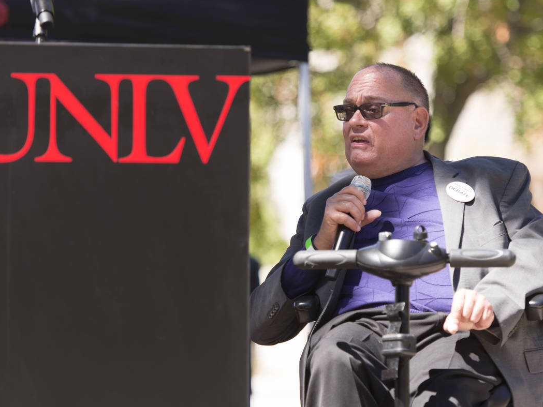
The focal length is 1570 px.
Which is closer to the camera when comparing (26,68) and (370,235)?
(26,68)

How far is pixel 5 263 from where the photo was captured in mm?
3138

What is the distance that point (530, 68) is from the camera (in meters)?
18.9

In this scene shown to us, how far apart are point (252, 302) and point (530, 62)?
14253mm

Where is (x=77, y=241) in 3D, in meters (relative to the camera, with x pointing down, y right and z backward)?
(0.08, -0.39, -3.17)

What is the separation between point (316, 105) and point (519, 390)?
1433cm

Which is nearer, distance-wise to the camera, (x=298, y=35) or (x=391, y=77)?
(x=391, y=77)

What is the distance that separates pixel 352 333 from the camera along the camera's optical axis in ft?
15.6

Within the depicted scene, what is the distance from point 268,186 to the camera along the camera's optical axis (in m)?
22.1

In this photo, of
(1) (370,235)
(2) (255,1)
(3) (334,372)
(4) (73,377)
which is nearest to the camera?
(4) (73,377)

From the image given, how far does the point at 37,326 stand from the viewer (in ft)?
10.3

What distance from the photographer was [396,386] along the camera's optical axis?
3.77 meters

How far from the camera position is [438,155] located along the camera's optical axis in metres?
18.3

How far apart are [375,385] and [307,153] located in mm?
5709

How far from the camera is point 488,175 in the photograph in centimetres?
517

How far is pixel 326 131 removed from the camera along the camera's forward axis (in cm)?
1841

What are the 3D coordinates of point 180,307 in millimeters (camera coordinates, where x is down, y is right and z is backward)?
(213, -185, -3188)

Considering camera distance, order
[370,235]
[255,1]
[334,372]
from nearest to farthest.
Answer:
[334,372] → [370,235] → [255,1]

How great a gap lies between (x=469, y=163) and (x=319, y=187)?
17575mm

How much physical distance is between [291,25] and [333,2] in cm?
974

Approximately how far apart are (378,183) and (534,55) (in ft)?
44.5

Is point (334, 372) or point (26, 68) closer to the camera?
point (26, 68)

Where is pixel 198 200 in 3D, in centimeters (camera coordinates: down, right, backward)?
(-1, -15, -321)
